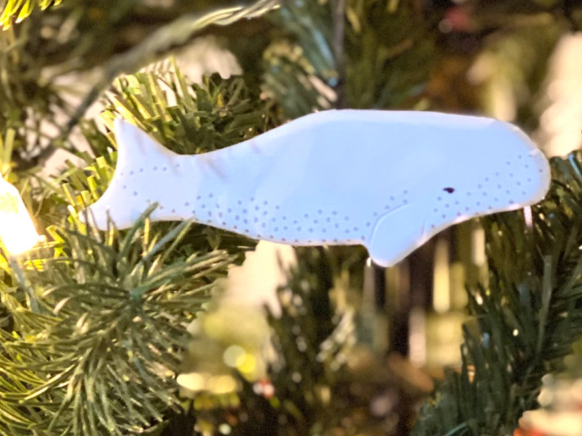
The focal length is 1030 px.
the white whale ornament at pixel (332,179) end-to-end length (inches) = 3.9
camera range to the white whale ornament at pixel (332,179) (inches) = 8.7
